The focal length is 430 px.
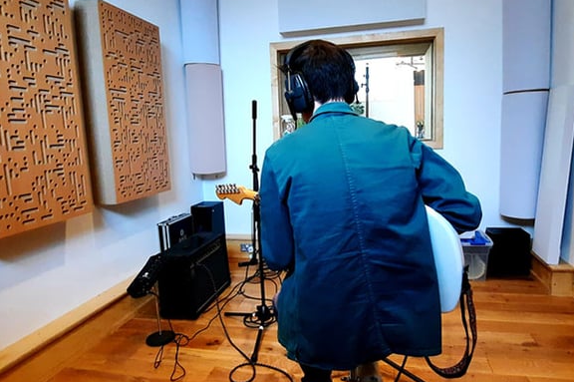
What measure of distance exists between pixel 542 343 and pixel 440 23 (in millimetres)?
2489

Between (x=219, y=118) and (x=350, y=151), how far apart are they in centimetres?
291

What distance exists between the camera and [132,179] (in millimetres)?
2583

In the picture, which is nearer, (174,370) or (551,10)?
(174,370)

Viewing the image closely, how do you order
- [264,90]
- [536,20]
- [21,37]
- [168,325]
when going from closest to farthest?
[21,37], [168,325], [536,20], [264,90]

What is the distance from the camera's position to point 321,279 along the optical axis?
40.5 inches

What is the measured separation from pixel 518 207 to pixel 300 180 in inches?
115

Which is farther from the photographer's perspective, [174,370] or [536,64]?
[536,64]

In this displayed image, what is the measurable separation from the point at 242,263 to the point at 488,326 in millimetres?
1963

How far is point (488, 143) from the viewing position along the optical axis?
3657 mm

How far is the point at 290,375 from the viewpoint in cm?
201

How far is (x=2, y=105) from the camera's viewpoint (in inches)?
67.3

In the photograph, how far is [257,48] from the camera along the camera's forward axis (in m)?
3.89

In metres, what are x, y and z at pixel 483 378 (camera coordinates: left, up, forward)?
(-0.88, -0.85, 2.00)

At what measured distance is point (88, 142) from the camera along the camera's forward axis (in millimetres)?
2390

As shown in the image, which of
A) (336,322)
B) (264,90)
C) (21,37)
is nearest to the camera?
(336,322)

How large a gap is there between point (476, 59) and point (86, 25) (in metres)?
2.88

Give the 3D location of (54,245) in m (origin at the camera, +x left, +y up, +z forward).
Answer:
(1.20, -0.28, 2.14)

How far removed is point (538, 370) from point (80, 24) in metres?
2.86

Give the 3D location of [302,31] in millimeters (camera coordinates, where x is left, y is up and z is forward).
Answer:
(-120, 1339, 3773)

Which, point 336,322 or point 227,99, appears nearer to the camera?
point 336,322

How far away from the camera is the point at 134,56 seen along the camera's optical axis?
2.66 metres

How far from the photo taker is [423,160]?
1.08 m
